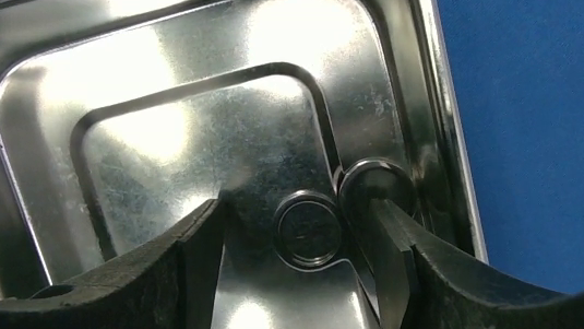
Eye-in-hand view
- Estimate how far the shallow rectangular steel tray located at (250, 53) sits to the left or right of the gripper tips. Answer in a sentence.
- The TCP must translate sideways to align with the shallow rectangular steel tray located at (250, 53), by 1.5 cm to the left.
- What is the remaining forward travel for the fingers to reach the shallow rectangular steel tray located at (250, 53)? Answer in a sentence.
- The forward offset of the shallow rectangular steel tray located at (250, 53) from the gripper's fingertips along the gripper's pointing direction is 3.8 cm.
